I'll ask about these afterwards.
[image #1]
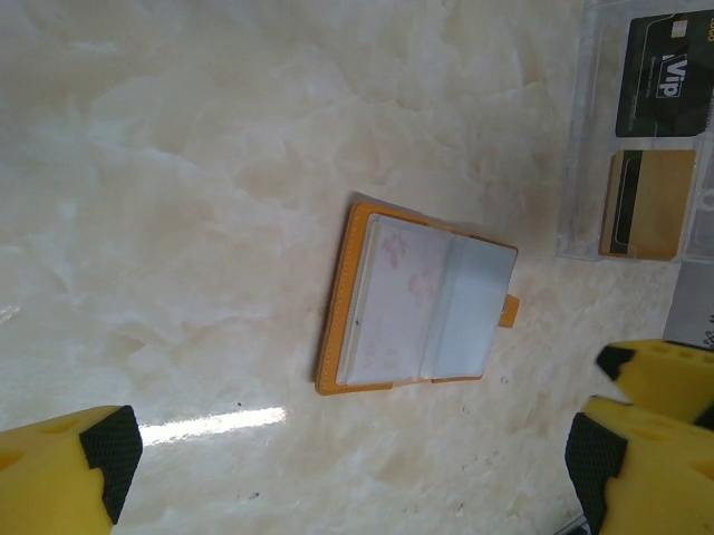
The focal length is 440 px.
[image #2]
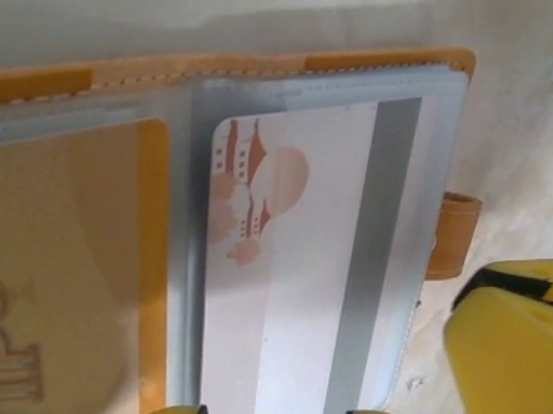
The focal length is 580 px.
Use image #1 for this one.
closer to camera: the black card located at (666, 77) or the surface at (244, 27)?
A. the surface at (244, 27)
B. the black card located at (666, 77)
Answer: A
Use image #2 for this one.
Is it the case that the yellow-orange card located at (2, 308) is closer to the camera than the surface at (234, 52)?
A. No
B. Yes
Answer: B
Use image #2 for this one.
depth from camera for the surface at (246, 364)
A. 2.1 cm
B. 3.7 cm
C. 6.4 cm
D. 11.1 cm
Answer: D
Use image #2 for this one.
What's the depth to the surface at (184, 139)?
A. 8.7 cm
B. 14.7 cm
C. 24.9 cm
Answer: A
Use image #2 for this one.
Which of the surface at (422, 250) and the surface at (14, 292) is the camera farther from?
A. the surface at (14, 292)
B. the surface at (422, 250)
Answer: B
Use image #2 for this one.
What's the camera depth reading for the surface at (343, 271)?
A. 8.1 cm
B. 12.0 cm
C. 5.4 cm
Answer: B
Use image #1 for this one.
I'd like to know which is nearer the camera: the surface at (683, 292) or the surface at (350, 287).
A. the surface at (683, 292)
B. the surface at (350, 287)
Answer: B
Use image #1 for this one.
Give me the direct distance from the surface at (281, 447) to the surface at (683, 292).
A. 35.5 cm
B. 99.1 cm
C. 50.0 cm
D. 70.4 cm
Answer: D
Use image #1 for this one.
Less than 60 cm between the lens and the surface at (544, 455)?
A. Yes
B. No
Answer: A
